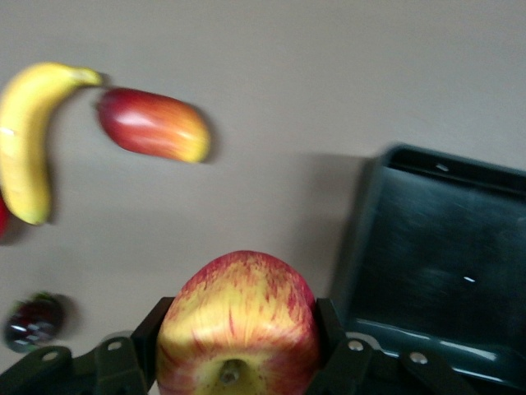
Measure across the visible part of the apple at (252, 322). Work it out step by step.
Actual span ≈ 5.9 cm
Opposite edges: (163, 322), (315, 322)
Apparent span = 315 - 163 = 152 px
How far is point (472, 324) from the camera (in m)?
0.363
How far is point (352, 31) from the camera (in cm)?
33.4
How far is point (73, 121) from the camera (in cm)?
37.0
